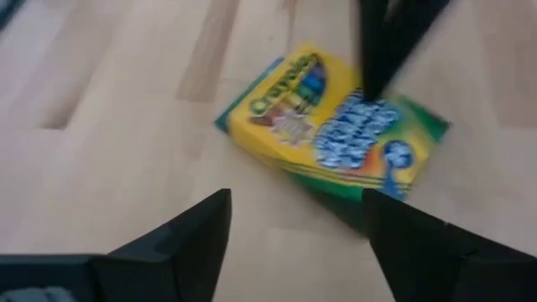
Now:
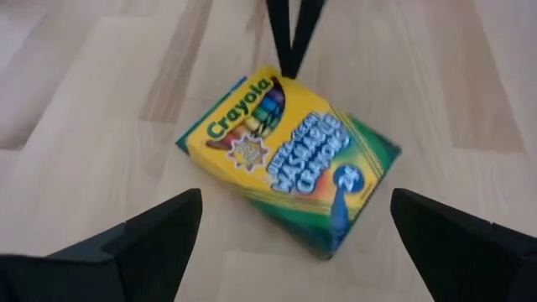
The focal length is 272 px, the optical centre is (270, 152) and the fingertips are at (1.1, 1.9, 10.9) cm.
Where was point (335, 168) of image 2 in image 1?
[383, 144]
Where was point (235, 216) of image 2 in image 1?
[277, 194]
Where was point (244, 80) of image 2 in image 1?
[281, 59]
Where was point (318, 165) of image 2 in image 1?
[365, 141]
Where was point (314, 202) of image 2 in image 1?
[362, 177]
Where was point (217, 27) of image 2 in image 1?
[249, 8]
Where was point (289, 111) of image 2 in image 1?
[332, 88]
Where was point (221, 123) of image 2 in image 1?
[262, 100]
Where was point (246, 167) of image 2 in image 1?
[290, 143]
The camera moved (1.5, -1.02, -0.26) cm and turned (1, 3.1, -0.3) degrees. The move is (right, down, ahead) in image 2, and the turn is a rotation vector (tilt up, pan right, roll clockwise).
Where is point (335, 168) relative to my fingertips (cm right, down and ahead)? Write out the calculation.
Same point in image 1: (383, 144)
Lens distortion: small
Corrected for the turn = (383, 144) rotated by (-1, -3.1, 0.3) degrees = (366, 149)
Shift in x = 366 - 335 = 31 px
Pixels from centre = 366 - 270 = 96 px
Depth = (focal length * move right - pixels from centre * move ahead) / shift = (272 * 1.5 - 96 * (-0.26)) / 31 = (408 - (-24.96)) / 31 = 432.96 / 31 = 14.0 cm
Right of the camera = (x - centre x) * depth / focal length = (335 - 270) * 14.0 / 272 = 3.3 cm
Down from the camera = (y - centre y) * depth / focal length = (168 - 152) * 14.0 / 272 = 0.8 cm
Offset = (right, down, depth) - fingertips = (3.3, 0.8, 14.0) - (1.1, 1.9, 10.9) = (2.2, -1.1, 3.1) cm
Would the fingertips close on that exact spot? no
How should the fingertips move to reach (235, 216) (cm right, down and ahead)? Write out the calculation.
Same point in image 1: (277, 194)
Lens distortion: small
Corrected for the turn = (277, 194) rotated by (-1, -3.1, 0.3) degrees = (262, 199)
Shift in x = 262 - 235 = 27 px
Pixels from centre = 262 - 270 = -8 px
Depth = (focal length * move right - pixels from centre * move ahead) / shift = (272 * 1.5 - (-8) * (-0.26)) / 27 = (408 - 2.08) / 27 = 405.92 / 27 = 15.0 cm
Right of the camera = (x - centre x) * depth / focal length = (235 - 270) * 15.0 / 272 = -1.9 cm
Down from the camera = (y - centre y) * depth / focal length = (216 - 152) * 15.0 / 272 = 3.5 cm
Offset = (right, down, depth) - fingertips = (-1.9, 3.5, 15.0) - (1.1, 1.9, 10.9) = (-3.0, 1.6, 4.1) cm
Would the fingertips close on that exact spot? no
